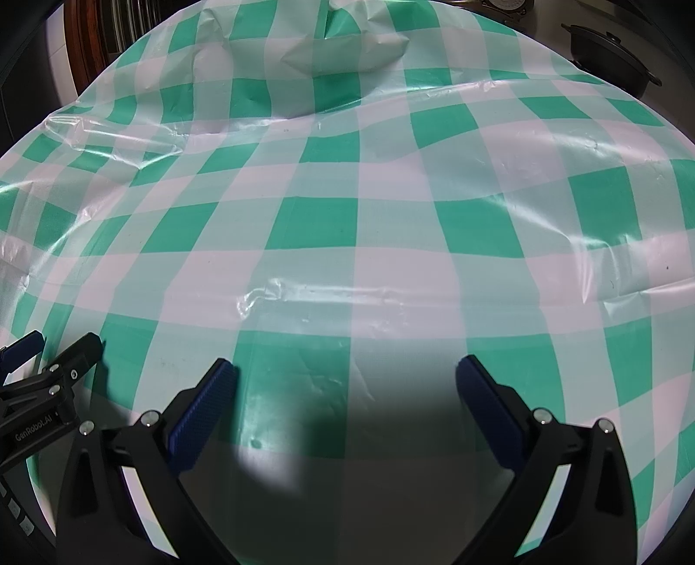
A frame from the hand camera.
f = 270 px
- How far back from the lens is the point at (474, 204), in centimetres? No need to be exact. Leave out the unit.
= 17
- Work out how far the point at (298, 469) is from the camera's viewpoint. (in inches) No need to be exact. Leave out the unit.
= 3
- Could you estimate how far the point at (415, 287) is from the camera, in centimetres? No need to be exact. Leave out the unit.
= 13
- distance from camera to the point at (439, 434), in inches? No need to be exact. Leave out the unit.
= 4
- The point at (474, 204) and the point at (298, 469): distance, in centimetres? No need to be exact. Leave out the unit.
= 19
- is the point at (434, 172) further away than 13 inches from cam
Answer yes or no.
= no
